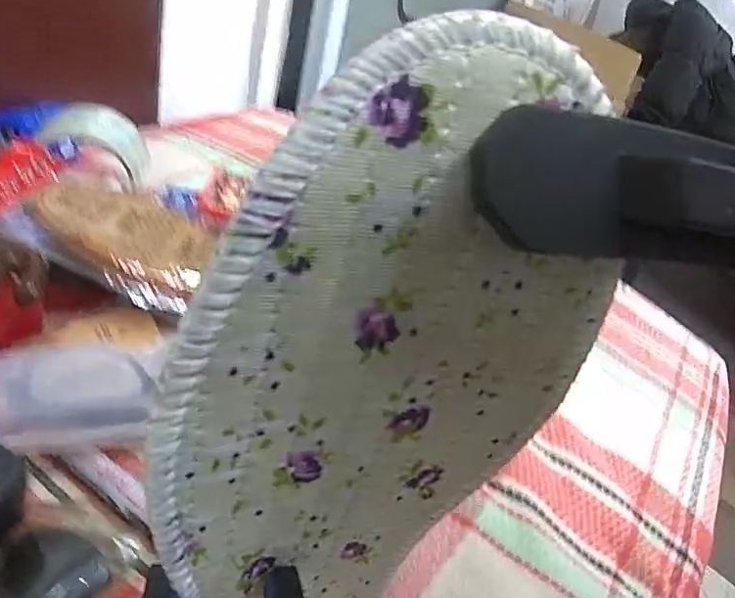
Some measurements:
Question: Estimate the real-world distance between the spot at pixel (222, 594) and the floral insole at (372, 340). Answer in inches.
Answer: 2.2 inches.

Question: Where along the depth axis is the floral insole at (372, 340), counting from the camera (inches)?
Answer: 3.9 inches.

Question: From where this photo was taken, how far away is the spot at pixel (532, 468) (inches)?
Answer: 12.2 inches.

